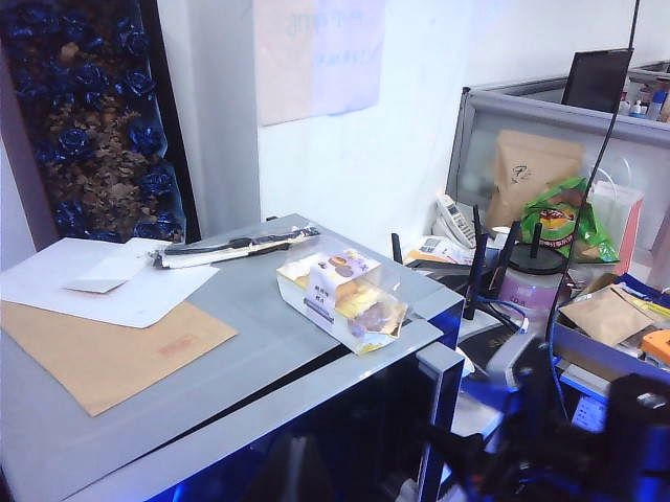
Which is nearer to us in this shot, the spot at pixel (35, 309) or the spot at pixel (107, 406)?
the spot at pixel (107, 406)
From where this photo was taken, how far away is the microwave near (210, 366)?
42.5 cm
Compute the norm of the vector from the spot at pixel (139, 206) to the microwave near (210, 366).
40.7 cm
